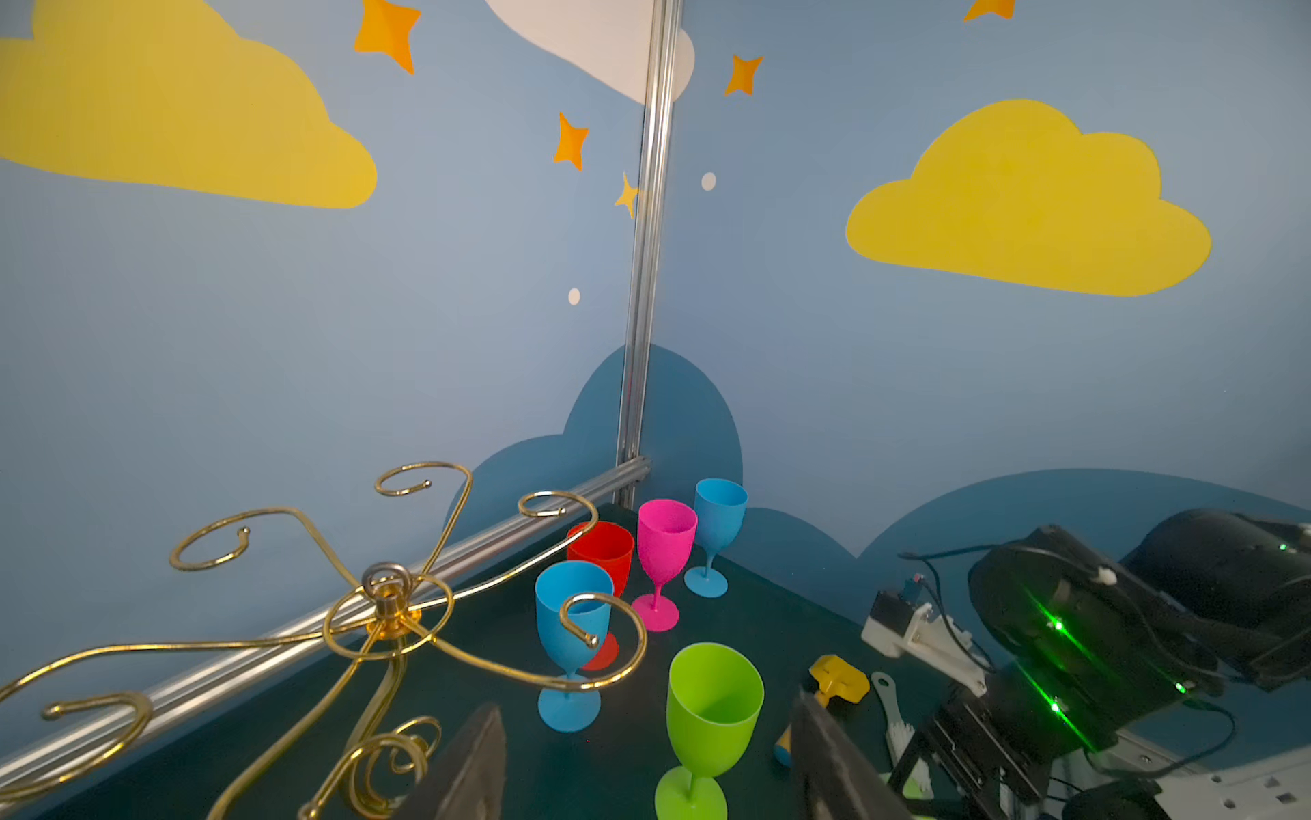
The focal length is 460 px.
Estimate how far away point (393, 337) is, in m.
0.525
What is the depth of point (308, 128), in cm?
40.8
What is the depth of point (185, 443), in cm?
40.6
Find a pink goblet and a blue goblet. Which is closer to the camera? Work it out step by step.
Pink goblet: pixel (662, 556), depth ≈ 61.7 cm
Blue goblet: pixel (721, 497), depth ≈ 74.9 cm
Depths: 61.7 < 74.9
Closer: pink goblet
